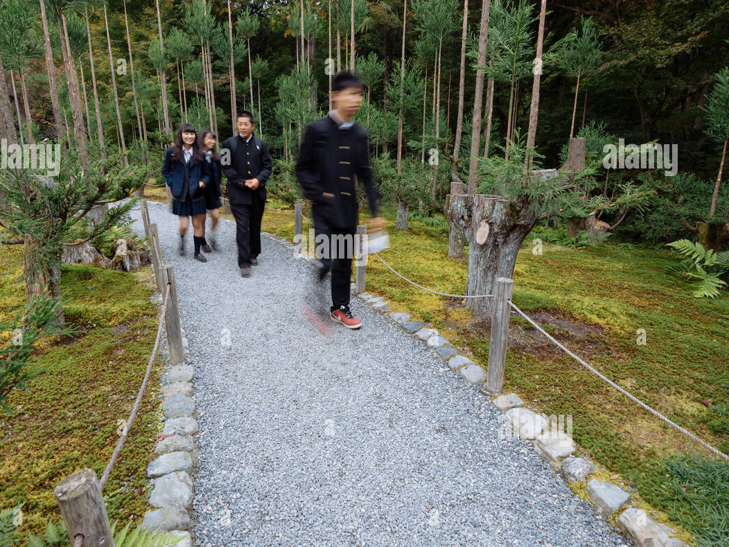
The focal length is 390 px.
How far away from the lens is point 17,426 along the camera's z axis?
2.90 metres

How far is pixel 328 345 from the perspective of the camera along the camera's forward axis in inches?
179

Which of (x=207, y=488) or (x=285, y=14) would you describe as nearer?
(x=207, y=488)

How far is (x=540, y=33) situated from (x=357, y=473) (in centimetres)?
676

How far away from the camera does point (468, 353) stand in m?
4.57

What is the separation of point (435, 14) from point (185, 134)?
729cm

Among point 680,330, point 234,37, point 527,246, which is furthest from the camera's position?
point 234,37

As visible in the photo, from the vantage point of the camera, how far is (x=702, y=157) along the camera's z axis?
48.9ft

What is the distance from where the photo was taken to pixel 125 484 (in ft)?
8.02

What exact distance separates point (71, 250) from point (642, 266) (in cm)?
1198

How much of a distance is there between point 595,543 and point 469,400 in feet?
4.74

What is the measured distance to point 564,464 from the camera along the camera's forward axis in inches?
117

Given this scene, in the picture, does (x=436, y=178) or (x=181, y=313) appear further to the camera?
(x=436, y=178)

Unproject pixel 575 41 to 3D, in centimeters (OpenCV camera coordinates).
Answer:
(617, -684, 1241)

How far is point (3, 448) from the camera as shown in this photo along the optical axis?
2.66 metres

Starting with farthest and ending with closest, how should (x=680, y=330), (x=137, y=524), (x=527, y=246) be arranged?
(x=527, y=246), (x=680, y=330), (x=137, y=524)

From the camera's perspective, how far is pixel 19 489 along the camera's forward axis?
2319 millimetres

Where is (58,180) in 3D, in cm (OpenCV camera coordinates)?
(-316, -96, 383)

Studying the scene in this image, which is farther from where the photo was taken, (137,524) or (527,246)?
(527,246)

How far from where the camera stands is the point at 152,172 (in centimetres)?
699

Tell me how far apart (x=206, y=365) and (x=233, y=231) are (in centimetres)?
643

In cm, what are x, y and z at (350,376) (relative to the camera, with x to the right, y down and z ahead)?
(-15, 104, 395)

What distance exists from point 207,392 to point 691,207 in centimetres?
1206
